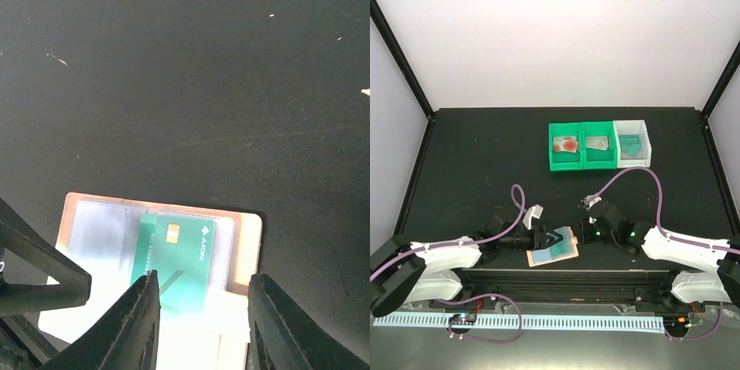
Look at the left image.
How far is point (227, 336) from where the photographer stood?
0.158 meters

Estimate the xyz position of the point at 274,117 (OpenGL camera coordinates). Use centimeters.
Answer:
(5.2, 3.9, -17.2)

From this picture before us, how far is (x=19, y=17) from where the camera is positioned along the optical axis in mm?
360

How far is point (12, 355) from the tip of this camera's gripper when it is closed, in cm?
7.2

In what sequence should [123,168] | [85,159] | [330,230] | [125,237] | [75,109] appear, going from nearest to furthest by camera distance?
[330,230]
[125,237]
[123,168]
[85,159]
[75,109]

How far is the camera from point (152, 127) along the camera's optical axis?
218 mm

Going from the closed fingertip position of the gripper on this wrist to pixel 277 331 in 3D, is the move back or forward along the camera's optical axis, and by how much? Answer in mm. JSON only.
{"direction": "back", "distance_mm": 30}

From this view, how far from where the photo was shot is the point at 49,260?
14.8cm

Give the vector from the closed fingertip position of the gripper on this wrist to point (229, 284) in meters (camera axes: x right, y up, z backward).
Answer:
(0.018, -0.019, -0.065)

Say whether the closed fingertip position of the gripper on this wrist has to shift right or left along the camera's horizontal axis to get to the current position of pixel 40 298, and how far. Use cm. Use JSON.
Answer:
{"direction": "left", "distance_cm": 7.9}

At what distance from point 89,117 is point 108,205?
3.37 inches

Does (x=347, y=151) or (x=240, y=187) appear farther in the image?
(x=240, y=187)

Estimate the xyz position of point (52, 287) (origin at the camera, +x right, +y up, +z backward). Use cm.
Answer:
(-6.7, -5.2, -15.3)

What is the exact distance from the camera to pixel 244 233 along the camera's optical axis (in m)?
0.164

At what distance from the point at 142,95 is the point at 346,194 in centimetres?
15.6

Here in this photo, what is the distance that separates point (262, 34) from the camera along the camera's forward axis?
187 mm

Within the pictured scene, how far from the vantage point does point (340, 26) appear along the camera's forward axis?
0.162 m

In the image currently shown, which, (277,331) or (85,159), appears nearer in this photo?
(277,331)

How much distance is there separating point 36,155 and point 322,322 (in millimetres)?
266

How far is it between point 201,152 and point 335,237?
0.092 metres

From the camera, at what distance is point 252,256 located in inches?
6.28

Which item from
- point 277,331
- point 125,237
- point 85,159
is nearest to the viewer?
point 277,331

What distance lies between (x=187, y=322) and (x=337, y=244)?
0.091 metres

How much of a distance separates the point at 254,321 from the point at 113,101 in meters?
0.204

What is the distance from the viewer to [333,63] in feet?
0.527

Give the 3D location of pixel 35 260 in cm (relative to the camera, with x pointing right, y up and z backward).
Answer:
(-7.3, -3.7, -14.9)

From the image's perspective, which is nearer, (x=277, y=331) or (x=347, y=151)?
(x=277, y=331)
